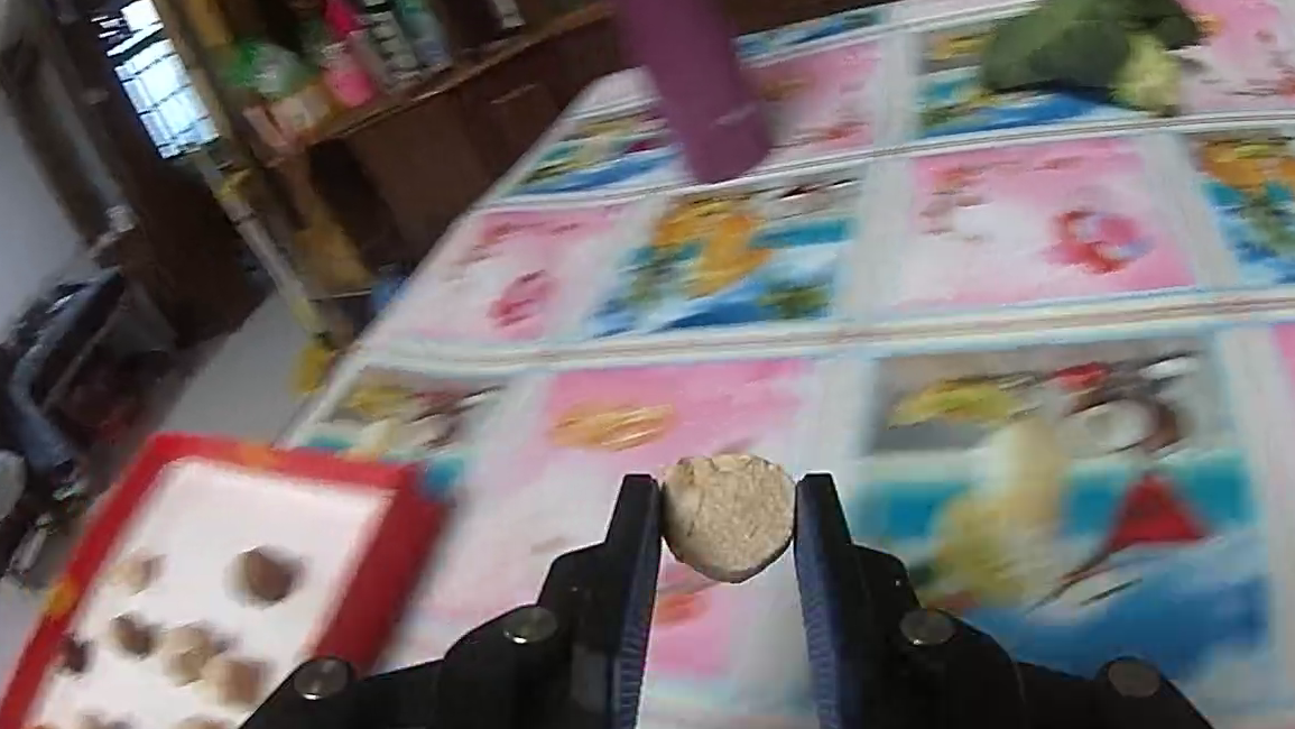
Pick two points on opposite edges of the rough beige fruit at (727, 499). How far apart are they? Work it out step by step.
Real size: about 2.4 cm
Edge pixels: (727, 452), (727, 582)
Apparent size = 582 - 452 = 130 px
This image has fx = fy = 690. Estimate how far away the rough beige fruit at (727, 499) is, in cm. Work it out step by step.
Distance = focal length * real size / apparent size = 690 * 2.4 / 130 = 12.7 cm
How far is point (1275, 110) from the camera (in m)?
0.268
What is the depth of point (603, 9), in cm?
126.4
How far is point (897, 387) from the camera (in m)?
0.229
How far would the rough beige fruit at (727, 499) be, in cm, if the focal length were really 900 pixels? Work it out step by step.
Distance = focal length * real size / apparent size = 900 * 2.4 / 130 = 16.6 cm
